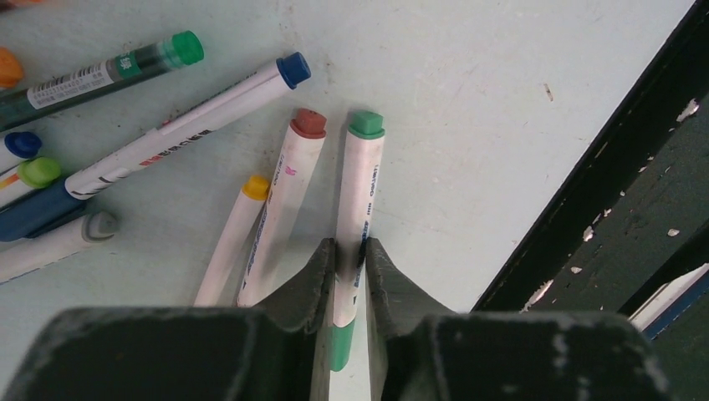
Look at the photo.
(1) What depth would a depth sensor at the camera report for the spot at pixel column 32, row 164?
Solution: 5.1 inches
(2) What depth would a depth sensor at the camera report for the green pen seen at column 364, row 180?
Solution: 5.0 inches
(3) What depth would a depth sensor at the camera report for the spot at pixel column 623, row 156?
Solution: 5.3 inches
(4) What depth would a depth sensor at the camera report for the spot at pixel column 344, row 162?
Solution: 5.0 inches
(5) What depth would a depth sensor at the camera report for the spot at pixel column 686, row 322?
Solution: 6.4 inches
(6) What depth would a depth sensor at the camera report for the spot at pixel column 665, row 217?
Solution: 5.6 inches
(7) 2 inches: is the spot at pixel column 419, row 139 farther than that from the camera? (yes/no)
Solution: Yes
